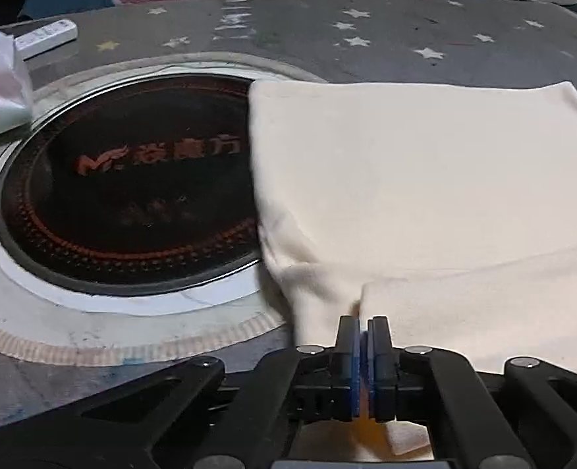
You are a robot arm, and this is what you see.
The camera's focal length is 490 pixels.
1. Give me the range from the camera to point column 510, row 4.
60.3 cm
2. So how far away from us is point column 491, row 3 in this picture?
59.7 cm
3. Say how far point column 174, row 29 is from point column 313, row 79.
18.6 cm
